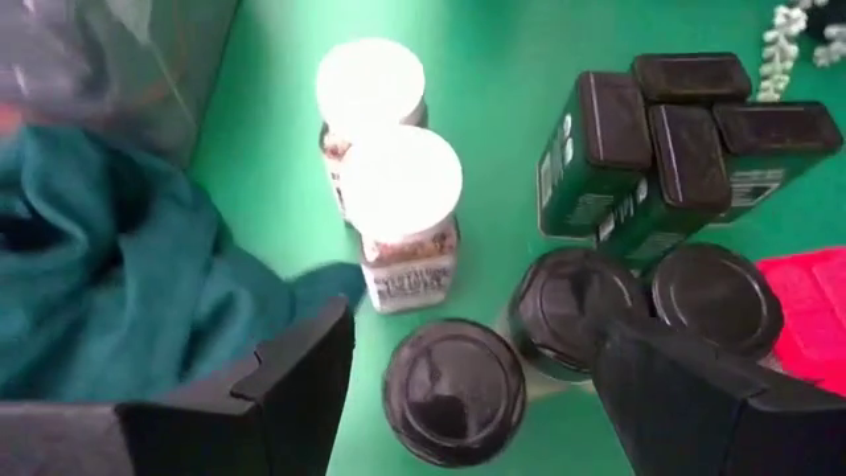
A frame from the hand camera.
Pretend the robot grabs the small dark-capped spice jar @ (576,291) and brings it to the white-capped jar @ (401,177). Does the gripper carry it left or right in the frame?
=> left
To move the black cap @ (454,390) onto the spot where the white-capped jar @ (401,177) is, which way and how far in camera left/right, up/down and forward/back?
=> 1.8 cm to the left, 6.8 cm up and 2.8 cm forward
